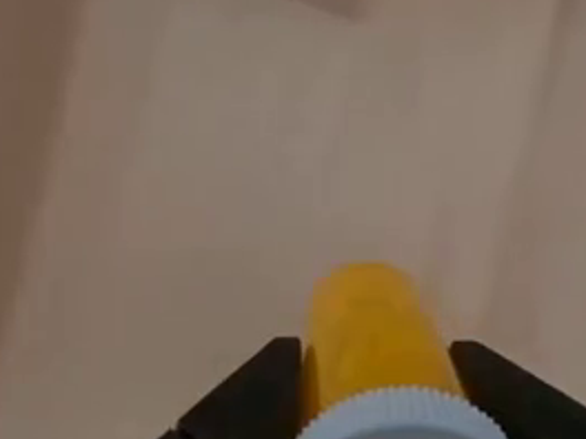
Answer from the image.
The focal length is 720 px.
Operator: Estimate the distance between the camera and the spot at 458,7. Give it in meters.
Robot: about 0.179 meters
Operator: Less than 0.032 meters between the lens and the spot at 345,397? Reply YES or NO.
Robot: NO
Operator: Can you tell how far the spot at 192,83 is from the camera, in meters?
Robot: about 0.174 meters
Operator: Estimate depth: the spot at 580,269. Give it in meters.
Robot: about 0.178 meters
